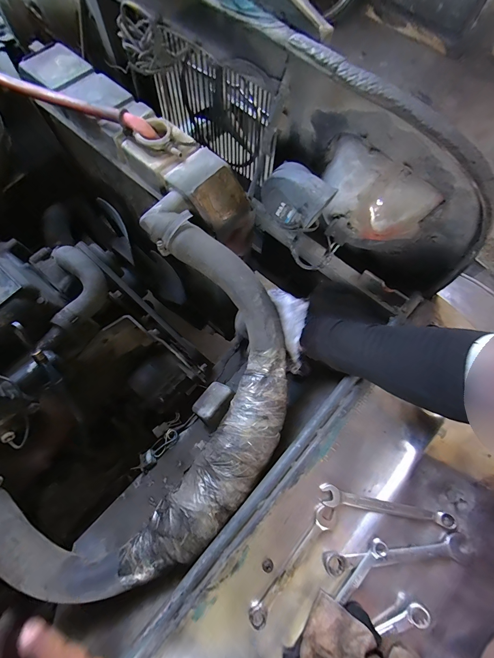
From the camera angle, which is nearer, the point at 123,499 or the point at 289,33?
the point at 289,33

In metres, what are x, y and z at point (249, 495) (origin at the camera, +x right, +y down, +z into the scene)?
(0.003, 0.210, 0.375)

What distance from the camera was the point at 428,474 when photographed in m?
0.384

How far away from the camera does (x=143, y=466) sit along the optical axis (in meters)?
0.536

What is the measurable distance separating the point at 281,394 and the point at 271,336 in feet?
0.263

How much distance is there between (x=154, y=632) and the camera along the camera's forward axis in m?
0.320

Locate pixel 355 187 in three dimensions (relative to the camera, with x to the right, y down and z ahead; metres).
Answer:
(0.142, -0.186, 0.392)

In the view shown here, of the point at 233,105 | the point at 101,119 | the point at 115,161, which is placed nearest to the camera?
the point at 101,119

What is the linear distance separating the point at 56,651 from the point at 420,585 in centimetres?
39.6

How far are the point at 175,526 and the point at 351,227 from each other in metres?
0.450

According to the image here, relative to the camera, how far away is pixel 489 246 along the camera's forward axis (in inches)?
57.53

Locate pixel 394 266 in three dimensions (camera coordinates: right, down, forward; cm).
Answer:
(24.3, -10.3, 49.2)

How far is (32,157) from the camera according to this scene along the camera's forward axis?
0.865 meters

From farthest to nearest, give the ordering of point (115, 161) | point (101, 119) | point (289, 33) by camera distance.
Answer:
point (115, 161) > point (101, 119) > point (289, 33)

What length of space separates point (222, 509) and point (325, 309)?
0.421 metres

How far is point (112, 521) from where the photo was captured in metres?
0.496

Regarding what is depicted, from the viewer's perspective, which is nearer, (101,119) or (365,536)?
(365,536)

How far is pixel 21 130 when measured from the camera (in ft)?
2.739

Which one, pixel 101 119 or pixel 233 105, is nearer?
pixel 101 119

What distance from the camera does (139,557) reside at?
0.363 m

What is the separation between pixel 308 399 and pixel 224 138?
61.0 centimetres

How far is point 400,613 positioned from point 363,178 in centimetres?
51.3

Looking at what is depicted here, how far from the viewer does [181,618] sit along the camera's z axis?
328 mm
